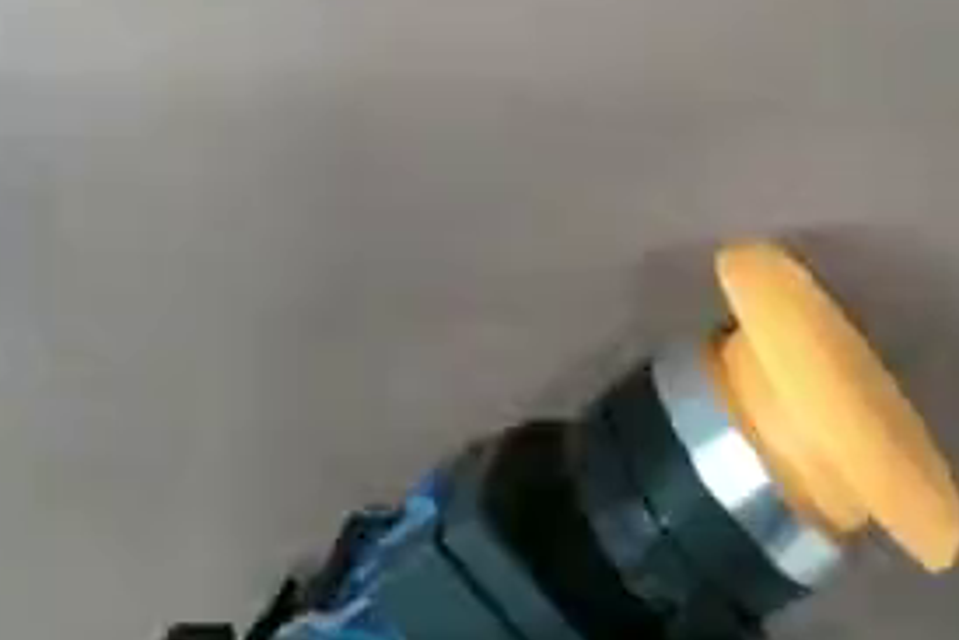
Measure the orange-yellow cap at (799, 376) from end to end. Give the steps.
Actual size ≈ 3.6 cm
Opposite edges: (719, 256), (924, 565)
Size in pixels = sqrt((924 - 719)^2 + (565 - 256)^2) = 371 px
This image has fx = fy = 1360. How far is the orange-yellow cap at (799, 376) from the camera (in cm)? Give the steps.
Distance = focal length * actual size / size in pixels = 1360 * 3.6 / 371 = 13.2 cm
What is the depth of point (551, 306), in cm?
15.8
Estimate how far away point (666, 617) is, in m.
0.136
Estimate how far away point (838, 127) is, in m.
0.152
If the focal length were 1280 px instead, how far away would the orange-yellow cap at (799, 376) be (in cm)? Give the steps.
Distance = focal length * actual size / size in pixels = 1280 * 3.6 / 371 = 12.4 cm
